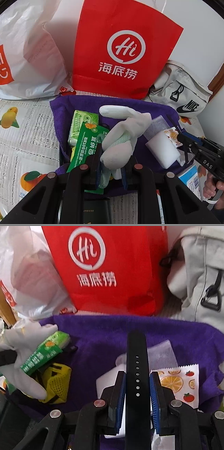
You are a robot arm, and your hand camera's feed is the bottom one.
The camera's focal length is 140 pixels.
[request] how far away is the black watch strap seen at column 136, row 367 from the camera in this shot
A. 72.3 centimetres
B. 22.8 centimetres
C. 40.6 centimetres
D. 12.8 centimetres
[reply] D
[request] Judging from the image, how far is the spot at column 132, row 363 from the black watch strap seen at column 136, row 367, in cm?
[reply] 0.6 centimetres
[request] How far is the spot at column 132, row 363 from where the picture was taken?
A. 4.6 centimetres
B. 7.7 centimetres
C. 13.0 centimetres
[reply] C
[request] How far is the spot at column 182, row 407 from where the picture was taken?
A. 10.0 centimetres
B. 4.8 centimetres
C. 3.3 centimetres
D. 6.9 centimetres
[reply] D
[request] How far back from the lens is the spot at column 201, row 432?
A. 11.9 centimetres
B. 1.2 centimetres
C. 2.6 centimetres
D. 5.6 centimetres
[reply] D
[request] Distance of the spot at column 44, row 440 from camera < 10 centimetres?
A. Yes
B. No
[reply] A
